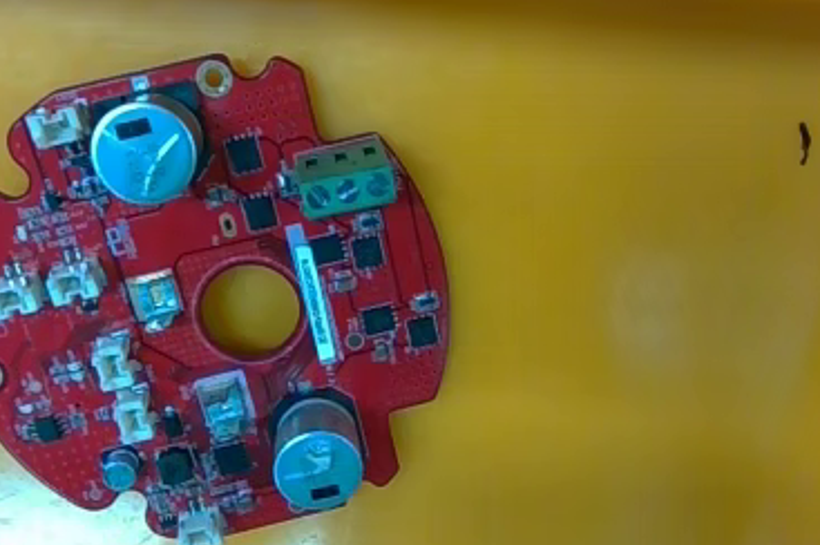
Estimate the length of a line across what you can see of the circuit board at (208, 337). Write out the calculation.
Actual span ≈ 9.3 cm
Edges: (123, 74), (268, 523)
Span in the image = √((268 - 123)² + (523 - 74)²) = 472 px
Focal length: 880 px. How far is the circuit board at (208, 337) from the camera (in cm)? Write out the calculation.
Depth = focal length · actual span / span in the image = 880 · 9.3 / 472 = 17.3 cm
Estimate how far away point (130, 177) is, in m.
0.137
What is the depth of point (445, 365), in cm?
17.3
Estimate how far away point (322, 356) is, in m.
0.168
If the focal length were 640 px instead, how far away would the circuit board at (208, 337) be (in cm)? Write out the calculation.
Depth = focal length · actual span / span in the image = 640 · 9.3 / 472 = 12.6 cm
